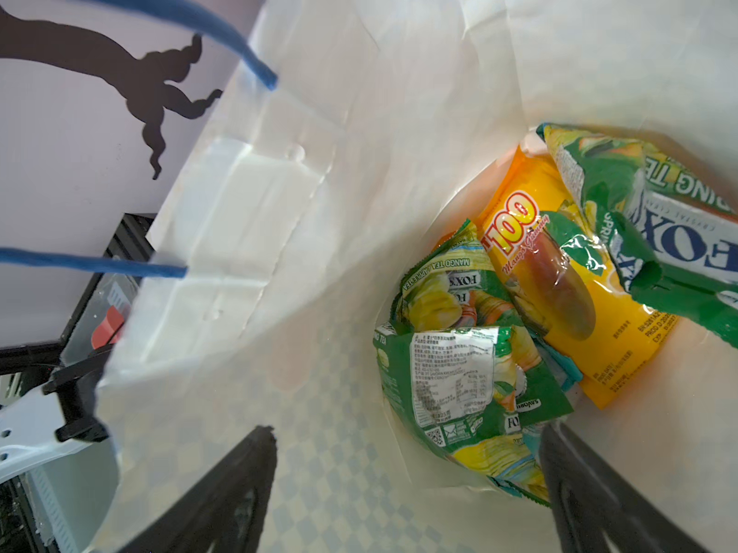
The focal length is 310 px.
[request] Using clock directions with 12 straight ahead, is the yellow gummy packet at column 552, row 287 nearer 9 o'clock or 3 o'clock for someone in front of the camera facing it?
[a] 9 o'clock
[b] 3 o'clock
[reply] [a] 9 o'clock
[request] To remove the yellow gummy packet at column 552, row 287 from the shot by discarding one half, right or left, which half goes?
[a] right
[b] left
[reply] [a] right
